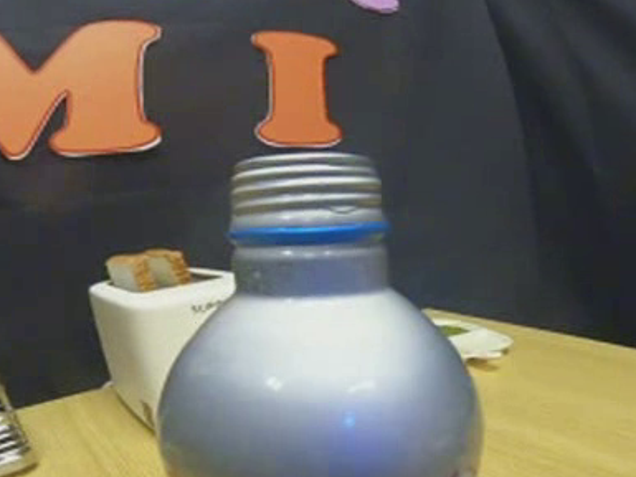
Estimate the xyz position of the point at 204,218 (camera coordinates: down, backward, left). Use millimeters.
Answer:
(-32, -658, 138)

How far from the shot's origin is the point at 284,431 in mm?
74

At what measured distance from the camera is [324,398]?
7.7 cm

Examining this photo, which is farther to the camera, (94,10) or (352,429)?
(94,10)

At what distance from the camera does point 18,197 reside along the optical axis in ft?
1.822

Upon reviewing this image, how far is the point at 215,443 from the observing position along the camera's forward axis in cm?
7.8

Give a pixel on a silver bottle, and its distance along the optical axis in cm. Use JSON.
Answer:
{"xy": [319, 428], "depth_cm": 7.4}

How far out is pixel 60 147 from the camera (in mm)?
570

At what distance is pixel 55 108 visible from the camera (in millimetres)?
568

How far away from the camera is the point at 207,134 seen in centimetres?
65.7

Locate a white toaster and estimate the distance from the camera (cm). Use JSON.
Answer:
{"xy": [146, 339], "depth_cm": 39.6}

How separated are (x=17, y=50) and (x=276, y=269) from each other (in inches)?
24.81

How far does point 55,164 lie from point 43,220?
0.076 meters

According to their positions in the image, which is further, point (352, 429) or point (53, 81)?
point (53, 81)

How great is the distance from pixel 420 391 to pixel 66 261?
1.927 ft

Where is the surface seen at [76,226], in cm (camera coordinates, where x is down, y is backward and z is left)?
(-2.9, -59.0, 27.6)

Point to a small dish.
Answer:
[476, 342]

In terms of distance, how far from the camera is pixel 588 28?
27.37 inches

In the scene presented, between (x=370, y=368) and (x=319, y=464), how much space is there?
1.9cm
